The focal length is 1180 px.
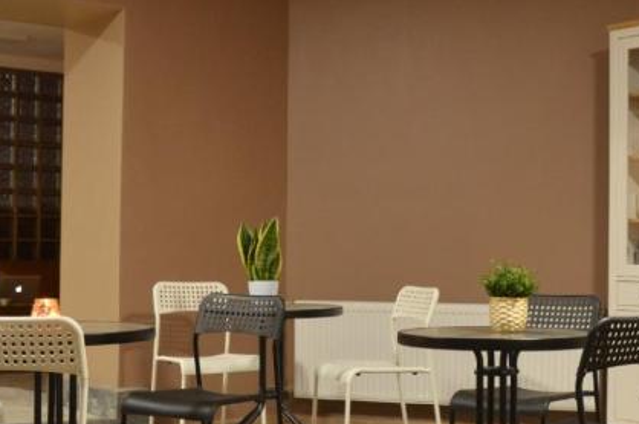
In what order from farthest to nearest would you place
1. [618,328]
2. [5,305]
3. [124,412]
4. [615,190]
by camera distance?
1. [5,305]
2. [615,190]
3. [124,412]
4. [618,328]

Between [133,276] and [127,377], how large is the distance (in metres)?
0.53

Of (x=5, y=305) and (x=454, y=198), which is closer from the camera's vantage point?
(x=454, y=198)

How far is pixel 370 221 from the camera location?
671 cm

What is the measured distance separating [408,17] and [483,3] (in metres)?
0.46

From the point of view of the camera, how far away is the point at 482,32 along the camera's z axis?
6404 millimetres

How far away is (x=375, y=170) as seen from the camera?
22.0 ft

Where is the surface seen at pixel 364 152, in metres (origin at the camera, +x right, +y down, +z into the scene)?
(0.26, -0.34, 6.74)

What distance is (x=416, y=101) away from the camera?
6.59 meters

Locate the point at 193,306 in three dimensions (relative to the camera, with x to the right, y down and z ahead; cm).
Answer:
(-62, 47, 602)

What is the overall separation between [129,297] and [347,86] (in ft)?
5.58

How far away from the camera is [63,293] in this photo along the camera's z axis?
6.73 metres

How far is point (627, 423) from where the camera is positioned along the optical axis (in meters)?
5.41

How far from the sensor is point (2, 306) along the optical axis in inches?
330

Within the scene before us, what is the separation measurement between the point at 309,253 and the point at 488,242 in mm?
1116

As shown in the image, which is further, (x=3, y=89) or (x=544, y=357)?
(x=3, y=89)

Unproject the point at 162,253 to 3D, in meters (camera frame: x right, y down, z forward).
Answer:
(-0.83, 0.22, 6.50)

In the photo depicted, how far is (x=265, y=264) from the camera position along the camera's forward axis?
5.11 meters

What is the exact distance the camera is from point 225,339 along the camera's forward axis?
20.7 feet

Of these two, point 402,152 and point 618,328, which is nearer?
point 618,328

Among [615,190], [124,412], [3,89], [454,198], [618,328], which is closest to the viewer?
[618,328]

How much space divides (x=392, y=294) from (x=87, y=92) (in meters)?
2.01

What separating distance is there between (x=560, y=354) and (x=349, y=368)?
1216mm
